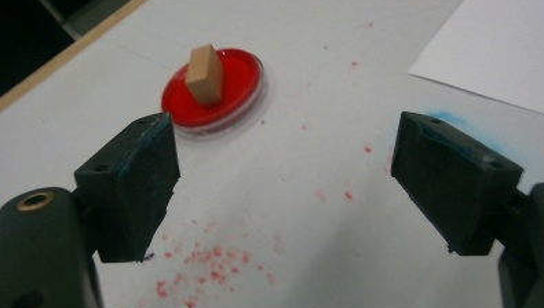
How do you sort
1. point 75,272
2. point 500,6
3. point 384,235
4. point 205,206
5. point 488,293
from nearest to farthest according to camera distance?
point 75,272 → point 488,293 → point 384,235 → point 205,206 → point 500,6

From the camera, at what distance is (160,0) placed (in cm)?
36.1

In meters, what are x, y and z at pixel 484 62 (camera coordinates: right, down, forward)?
(0.122, -0.053, 0.170)

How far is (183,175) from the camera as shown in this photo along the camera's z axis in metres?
0.187

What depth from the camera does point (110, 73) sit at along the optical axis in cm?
29.2

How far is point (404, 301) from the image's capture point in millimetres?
116

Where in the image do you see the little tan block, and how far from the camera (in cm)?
(205, 74), 17.6 cm

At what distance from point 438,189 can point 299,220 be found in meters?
0.075

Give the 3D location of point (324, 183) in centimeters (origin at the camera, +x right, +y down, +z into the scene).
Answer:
(2.7, 1.5, 15.6)

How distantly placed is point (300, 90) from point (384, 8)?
0.319ft

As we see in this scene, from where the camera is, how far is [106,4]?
55.97 inches

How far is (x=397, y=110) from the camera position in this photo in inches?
6.63

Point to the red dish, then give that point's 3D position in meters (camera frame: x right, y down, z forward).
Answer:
[240,88], at (-0.021, -0.043, 0.197)

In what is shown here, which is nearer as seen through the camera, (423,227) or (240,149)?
(423,227)

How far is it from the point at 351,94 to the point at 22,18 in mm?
1599

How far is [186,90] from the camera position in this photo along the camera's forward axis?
0.218 metres

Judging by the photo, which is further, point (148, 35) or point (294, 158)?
point (148, 35)

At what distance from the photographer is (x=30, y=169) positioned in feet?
0.780
